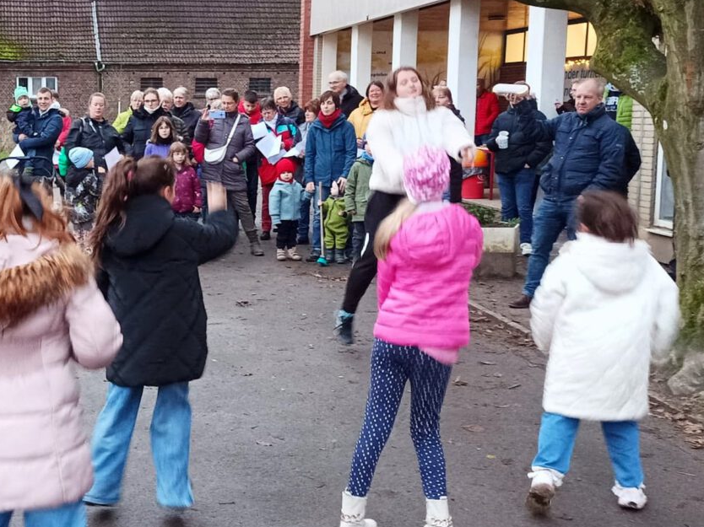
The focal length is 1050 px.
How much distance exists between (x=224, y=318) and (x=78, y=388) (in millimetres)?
5845

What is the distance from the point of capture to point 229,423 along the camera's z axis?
6.30m

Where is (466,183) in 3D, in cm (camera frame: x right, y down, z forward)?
(194, -136, 1790)

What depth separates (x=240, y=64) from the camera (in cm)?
4198

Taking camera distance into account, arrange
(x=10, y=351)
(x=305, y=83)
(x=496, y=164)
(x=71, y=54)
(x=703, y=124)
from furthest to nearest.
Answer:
1. (x=71, y=54)
2. (x=305, y=83)
3. (x=496, y=164)
4. (x=703, y=124)
5. (x=10, y=351)

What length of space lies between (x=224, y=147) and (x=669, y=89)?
658cm

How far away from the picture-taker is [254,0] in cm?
4298

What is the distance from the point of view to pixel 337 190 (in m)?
11.4

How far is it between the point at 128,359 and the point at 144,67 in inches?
1508

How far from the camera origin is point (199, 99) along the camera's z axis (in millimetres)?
42092

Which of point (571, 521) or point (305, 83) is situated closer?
point (571, 521)

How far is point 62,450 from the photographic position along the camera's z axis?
3355mm

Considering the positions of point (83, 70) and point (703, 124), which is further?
point (83, 70)

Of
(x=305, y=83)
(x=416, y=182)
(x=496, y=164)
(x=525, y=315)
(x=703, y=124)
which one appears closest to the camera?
(x=416, y=182)

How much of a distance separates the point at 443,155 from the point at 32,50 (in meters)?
39.6

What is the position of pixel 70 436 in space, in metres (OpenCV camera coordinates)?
(-0.91, 0.56, 3.38)

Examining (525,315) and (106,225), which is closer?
(106,225)

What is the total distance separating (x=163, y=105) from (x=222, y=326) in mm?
5716

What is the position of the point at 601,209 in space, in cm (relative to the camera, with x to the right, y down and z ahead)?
(112, -24, 476)

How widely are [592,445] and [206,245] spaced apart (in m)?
2.71

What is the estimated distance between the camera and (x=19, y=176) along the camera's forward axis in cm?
345

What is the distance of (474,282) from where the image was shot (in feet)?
36.2

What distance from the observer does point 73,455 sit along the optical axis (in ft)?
11.1
